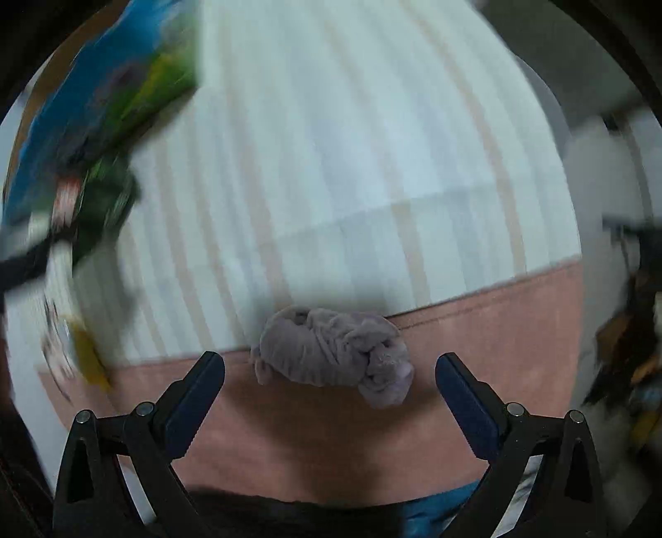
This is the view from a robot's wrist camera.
Find the depth of pixel column 305, row 116. Report lengths in m. Tell me briefly.
Answer: The depth is 0.136 m.
Does pixel column 372, row 486 appear closer to the camera than pixel column 181, row 194 in this picture?
Answer: No
Need depth of pixel column 343, row 388 from the camera. Report lengths in m. Tell me briefly.
Answer: Depth: 0.164 m.
Please determine how far apart pixel column 476, row 257 and pixel column 372, row 486 are. Report lengths in m. Tell me briefly.
Answer: Roughly 0.223 m in a straight line.
